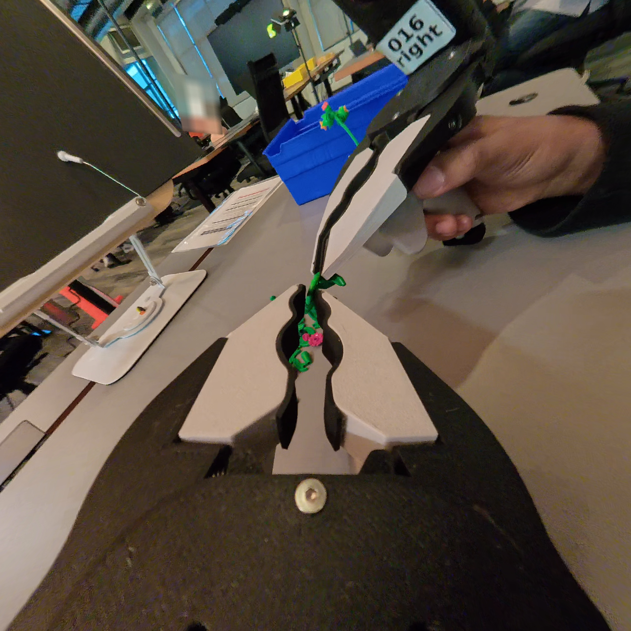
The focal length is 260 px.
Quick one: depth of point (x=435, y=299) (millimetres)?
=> approximately 223 millimetres
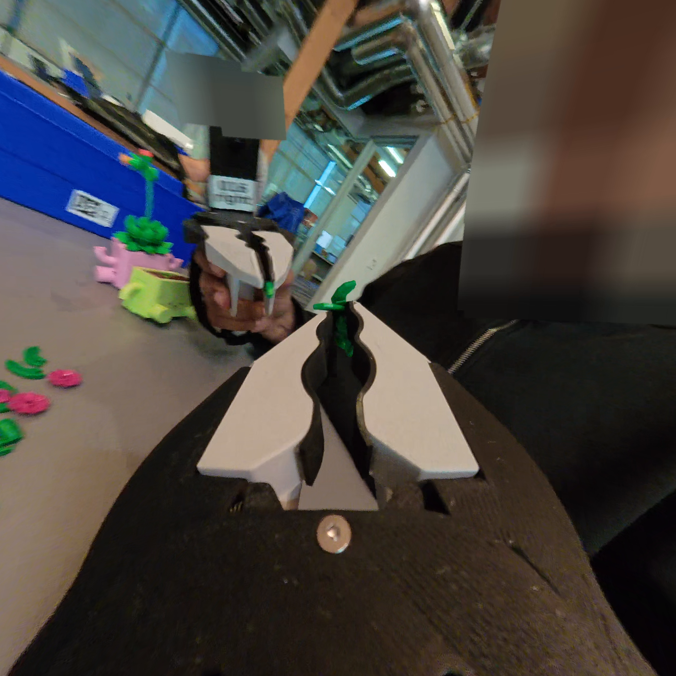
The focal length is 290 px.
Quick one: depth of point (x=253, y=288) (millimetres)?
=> approximately 258 millimetres
